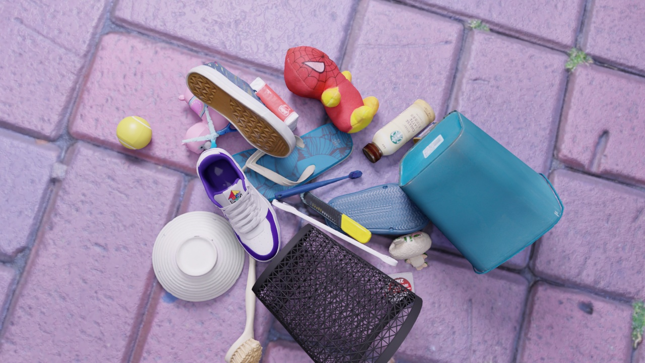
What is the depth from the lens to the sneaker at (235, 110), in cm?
86.4
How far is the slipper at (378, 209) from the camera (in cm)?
93.5
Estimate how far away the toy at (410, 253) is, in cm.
93.0
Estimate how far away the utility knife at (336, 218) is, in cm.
91.4
